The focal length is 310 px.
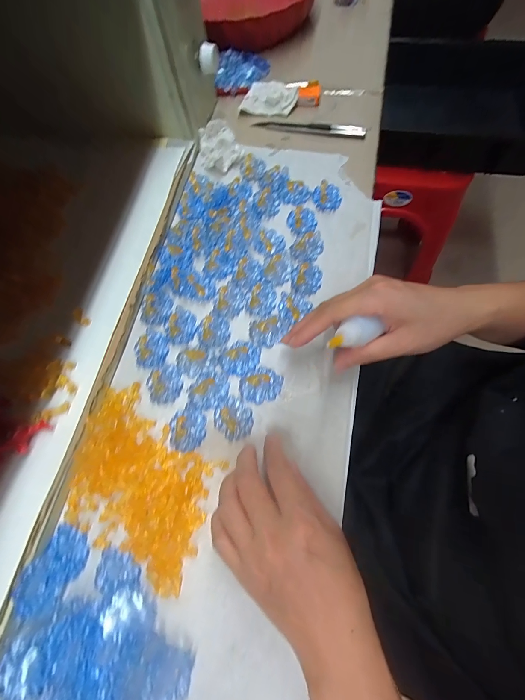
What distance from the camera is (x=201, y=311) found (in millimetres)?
302

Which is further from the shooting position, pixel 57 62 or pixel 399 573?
pixel 57 62

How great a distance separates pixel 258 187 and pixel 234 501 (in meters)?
0.32

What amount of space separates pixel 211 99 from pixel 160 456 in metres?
0.46

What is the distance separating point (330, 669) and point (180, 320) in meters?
0.27

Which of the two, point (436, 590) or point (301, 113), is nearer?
point (436, 590)

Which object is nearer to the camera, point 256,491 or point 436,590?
point 256,491

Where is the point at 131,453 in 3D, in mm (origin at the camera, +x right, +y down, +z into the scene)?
(-108, 85, 251)

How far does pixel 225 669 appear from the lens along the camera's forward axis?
0.20 m

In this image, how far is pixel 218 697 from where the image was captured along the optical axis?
199 mm

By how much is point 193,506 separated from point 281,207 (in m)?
0.31

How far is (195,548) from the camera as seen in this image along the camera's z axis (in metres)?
0.23

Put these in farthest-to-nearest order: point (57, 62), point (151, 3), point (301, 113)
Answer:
point (301, 113) > point (57, 62) > point (151, 3)

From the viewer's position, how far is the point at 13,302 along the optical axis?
28.6 centimetres

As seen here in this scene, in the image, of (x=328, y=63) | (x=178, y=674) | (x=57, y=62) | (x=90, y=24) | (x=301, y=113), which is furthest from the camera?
(x=328, y=63)

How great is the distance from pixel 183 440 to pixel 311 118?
411 millimetres

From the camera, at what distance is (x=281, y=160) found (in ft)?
1.22

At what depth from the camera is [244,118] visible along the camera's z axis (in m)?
0.39

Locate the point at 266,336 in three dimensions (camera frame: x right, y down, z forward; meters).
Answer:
(0.004, -0.013, 0.286)

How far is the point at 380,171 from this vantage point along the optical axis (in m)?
0.67

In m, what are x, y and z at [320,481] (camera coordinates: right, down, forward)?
(0.046, 0.105, 0.243)

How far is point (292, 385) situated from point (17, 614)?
25.4 centimetres

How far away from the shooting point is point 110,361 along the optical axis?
0.28 metres
